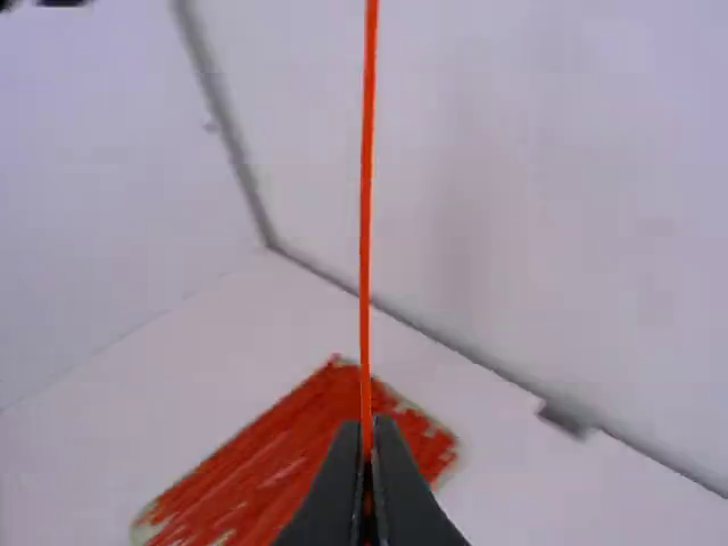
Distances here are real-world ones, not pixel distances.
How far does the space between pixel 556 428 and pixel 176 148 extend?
2.665ft

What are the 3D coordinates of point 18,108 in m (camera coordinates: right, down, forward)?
(-0.530, -0.260, 0.676)

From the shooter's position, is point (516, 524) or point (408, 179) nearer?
point (516, 524)

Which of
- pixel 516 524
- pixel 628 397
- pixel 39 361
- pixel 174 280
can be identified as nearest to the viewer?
pixel 516 524

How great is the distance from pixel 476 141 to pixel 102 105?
2.102 feet

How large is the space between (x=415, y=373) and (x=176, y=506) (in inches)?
14.68

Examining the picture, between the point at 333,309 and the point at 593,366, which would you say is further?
the point at 333,309

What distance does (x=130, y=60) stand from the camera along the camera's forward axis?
758 millimetres

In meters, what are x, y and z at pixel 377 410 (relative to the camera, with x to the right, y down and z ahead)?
(0.017, 0.188, 0.638)

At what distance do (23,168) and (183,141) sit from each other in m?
0.268

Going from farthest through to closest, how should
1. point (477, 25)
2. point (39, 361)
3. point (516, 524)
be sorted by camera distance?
point (39, 361) > point (516, 524) > point (477, 25)

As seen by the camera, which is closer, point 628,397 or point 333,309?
point 628,397

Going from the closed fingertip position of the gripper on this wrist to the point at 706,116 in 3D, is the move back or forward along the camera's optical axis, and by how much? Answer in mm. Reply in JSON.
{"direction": "forward", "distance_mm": 236}

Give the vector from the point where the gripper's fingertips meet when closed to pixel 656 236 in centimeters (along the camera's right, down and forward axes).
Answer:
(26.6, -7.3, 30.9)

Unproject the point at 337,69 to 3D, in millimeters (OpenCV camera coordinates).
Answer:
(-38, -278, 593)

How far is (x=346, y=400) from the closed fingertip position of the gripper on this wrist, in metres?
0.579

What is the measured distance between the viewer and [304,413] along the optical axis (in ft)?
2.141

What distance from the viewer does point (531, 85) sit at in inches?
16.33

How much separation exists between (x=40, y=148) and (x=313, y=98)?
45.2 cm

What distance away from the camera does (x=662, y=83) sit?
34.1cm

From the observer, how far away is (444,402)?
2.085 feet

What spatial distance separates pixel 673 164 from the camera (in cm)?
36.4

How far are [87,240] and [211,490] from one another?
508 millimetres

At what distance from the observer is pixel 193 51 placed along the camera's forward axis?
0.823 metres

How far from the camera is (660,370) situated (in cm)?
47.5

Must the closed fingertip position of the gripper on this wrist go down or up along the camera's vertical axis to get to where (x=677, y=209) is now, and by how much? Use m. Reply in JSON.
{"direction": "up", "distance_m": 0.094}

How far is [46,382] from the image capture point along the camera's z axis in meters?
0.820
